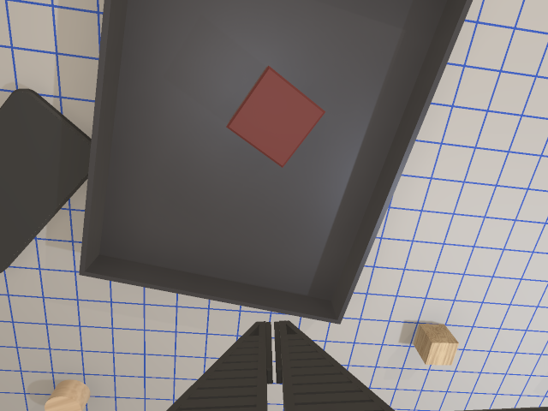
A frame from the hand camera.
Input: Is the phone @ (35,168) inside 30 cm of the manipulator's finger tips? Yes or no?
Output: Yes.
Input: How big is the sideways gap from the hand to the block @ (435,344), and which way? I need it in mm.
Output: From here, 159 mm to the right.
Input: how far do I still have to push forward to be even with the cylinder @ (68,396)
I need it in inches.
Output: About 6.2 in, forward only.
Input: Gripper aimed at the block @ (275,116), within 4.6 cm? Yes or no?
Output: No.
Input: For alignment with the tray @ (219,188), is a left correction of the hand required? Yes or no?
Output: Yes.
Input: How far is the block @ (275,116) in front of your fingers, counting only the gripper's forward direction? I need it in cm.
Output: The block @ (275,116) is 12.6 cm ahead.
